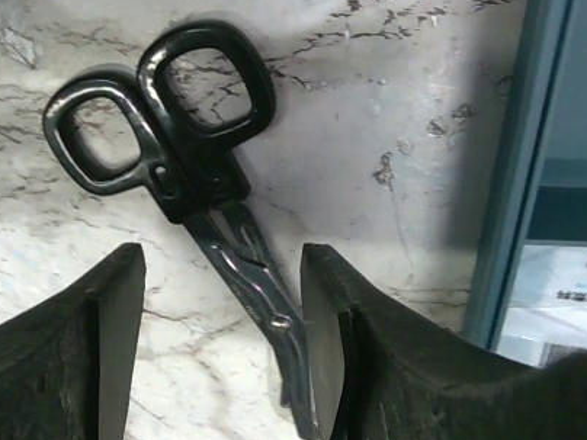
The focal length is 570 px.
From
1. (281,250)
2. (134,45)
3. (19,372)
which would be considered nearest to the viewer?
(19,372)

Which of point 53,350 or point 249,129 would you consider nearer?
point 53,350

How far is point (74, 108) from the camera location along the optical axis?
145 mm

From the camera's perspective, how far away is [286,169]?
153 millimetres

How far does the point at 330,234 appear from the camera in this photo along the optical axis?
16.3 centimetres

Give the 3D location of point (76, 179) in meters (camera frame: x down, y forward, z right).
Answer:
(-0.011, 0.156, -0.061)

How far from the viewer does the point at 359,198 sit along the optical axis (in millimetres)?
156

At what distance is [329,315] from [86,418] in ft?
0.150

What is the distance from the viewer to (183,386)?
0.665 feet

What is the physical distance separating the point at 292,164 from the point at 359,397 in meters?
0.078

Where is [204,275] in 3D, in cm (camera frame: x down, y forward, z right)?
(1.7, 17.4, -2.7)

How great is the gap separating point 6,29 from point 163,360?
0.117 m

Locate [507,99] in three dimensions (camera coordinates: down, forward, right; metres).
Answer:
(-0.029, 0.137, 0.050)

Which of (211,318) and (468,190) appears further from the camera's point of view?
(211,318)

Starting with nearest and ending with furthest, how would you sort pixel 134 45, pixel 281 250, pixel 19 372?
pixel 19 372, pixel 134 45, pixel 281 250

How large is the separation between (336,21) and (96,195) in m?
0.082

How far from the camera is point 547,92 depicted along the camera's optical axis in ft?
0.359

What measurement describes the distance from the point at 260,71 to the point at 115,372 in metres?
0.075

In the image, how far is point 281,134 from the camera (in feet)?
0.483

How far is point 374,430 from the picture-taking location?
78 mm

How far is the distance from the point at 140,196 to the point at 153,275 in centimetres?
2.8

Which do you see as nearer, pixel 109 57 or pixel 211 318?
pixel 109 57

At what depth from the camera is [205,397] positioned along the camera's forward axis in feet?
0.671
